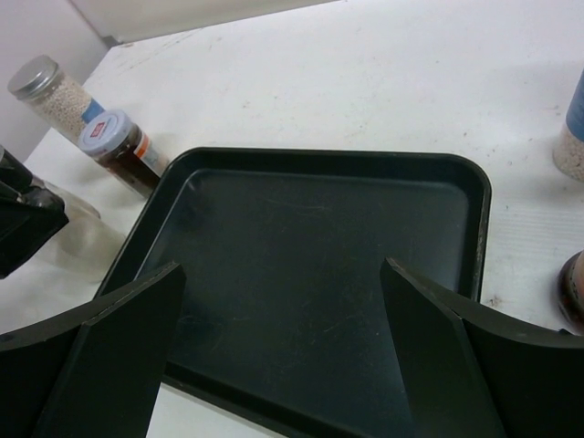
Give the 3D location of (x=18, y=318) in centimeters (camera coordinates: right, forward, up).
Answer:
(-32.4, 41.8, -11.4)

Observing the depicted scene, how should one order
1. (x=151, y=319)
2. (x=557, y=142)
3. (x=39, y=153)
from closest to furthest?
(x=151, y=319), (x=557, y=142), (x=39, y=153)

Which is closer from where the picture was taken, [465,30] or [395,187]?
[395,187]

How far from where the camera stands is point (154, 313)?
0.12m

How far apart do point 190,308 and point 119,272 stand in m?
0.10

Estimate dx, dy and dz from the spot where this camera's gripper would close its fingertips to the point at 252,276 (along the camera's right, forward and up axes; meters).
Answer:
(-0.033, 0.185, -0.032)

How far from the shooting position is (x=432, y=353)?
0.09 metres

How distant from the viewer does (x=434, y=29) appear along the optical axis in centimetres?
42.2

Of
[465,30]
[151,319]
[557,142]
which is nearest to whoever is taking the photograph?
[151,319]

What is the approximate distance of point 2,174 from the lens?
0.35m

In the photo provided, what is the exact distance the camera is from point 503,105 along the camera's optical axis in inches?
13.20

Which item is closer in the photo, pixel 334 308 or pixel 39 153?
pixel 334 308

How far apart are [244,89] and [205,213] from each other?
20.1 cm

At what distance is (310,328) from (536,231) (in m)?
0.19

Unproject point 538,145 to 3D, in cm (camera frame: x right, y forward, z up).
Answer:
(20.9, 30.2, 6.5)

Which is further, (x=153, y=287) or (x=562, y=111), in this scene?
(x=562, y=111)

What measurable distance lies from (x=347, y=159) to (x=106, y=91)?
525mm

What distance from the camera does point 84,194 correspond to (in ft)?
1.65

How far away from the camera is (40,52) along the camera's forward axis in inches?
27.14

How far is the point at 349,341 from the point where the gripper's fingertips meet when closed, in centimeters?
15.2

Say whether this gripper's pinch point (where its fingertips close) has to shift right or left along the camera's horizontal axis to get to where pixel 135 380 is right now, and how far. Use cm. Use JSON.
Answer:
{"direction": "left", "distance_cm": 4.1}

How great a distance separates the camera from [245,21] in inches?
23.32

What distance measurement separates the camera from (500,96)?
1.120 feet

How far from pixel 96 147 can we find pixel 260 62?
10.37 inches

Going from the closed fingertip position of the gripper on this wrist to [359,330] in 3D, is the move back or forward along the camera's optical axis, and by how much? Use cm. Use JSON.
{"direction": "forward", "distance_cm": 12.6}

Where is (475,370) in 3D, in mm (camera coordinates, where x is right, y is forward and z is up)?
(37, 72, -30)

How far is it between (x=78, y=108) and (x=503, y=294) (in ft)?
1.56
